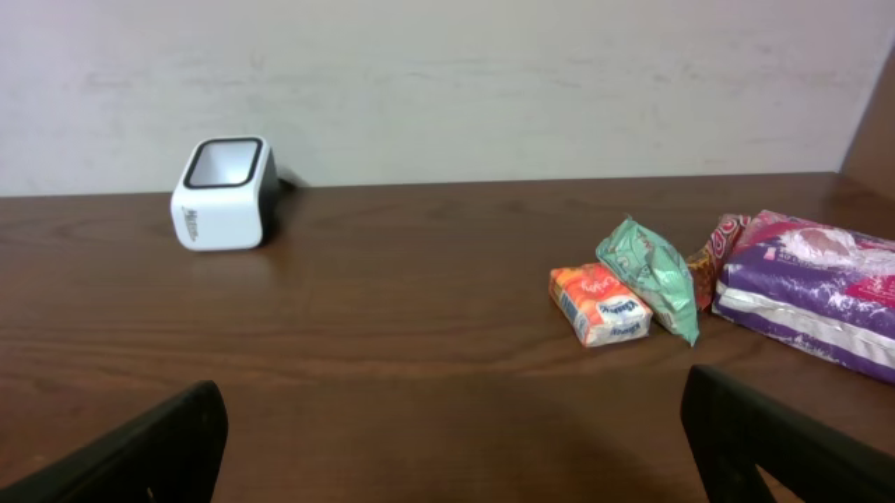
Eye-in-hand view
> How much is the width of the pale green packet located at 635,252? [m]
Roughly 0.045 m
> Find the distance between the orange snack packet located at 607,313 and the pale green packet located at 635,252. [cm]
Roughly 6.8 cm
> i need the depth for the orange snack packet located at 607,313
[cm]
Roughly 34.0 cm
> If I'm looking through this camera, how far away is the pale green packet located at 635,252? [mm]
Roughly 375 mm
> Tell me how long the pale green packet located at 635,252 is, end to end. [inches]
Roughly 4.0 in
